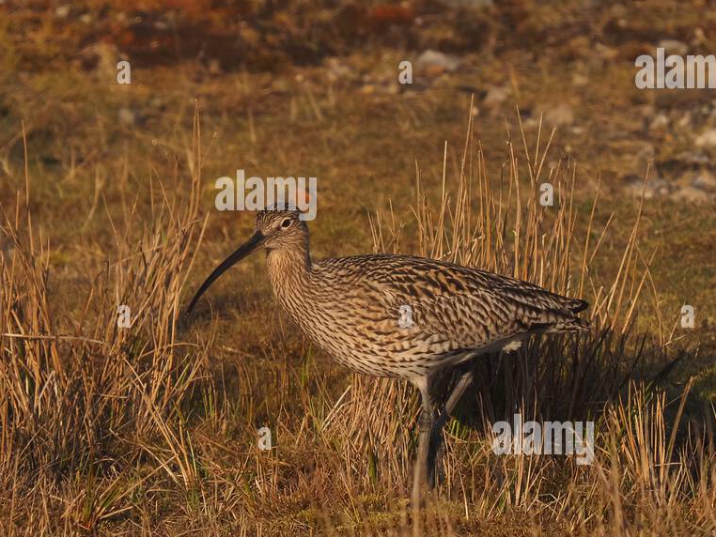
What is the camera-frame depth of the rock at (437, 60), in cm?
1285.2
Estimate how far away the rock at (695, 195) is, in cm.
1022.7
